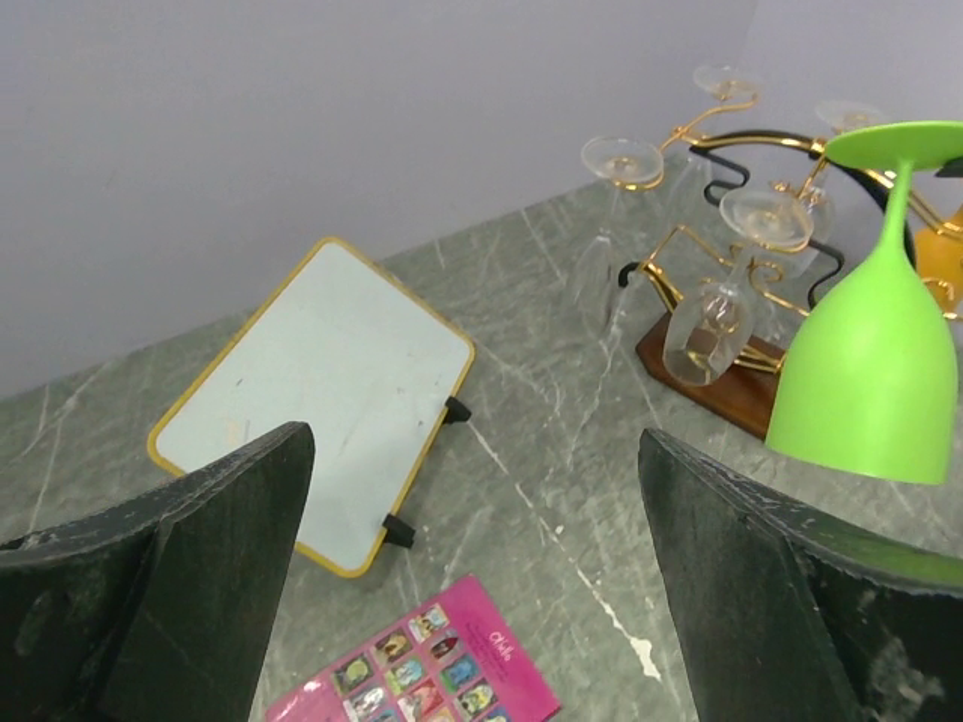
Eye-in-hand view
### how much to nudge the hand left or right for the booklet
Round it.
3 centimetres to the left.

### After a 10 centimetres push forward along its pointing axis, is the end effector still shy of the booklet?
No.

